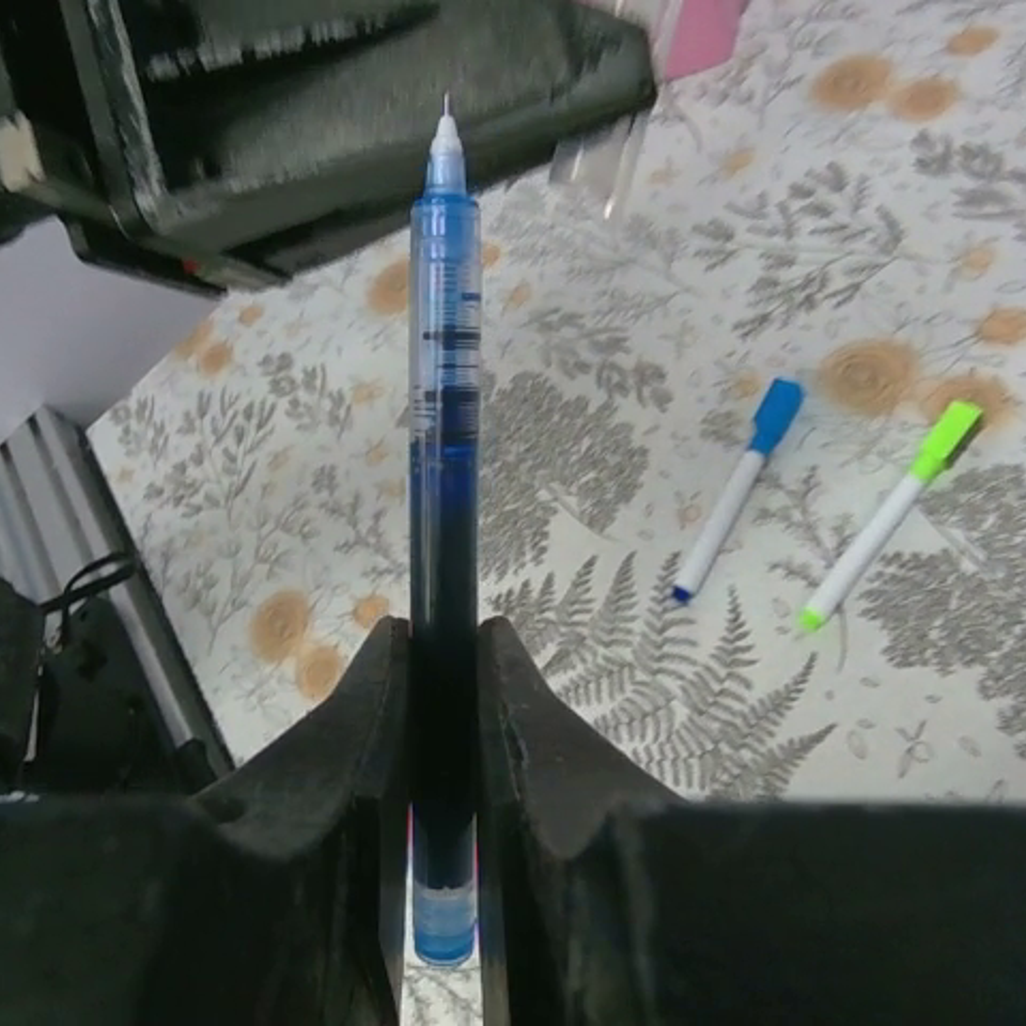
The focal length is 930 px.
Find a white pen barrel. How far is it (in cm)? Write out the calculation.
Pixel: (738, 486)
Edge pixels: (679, 597), (758, 453)
Apparent span = sqrt((758 - 679)^2 + (597 - 453)^2) = 164 px
Physical span ≈ 7.1 cm
Distance from the camera = focal length * physical span / apparent span = 930 * 7.1 / 164 = 40.3 cm
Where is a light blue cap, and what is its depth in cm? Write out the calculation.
Pixel: (783, 400)
Edge pixels: (756, 452), (792, 381)
Apparent span = sqrt((792 - 756)^2 + (452 - 381)^2) = 80 px
Physical span ≈ 3.4 cm
Distance from the camera = focal length * physical span / apparent span = 930 * 3.4 / 80 = 39.5 cm
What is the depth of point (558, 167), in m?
0.159
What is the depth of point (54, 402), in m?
0.696
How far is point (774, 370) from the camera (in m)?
0.415
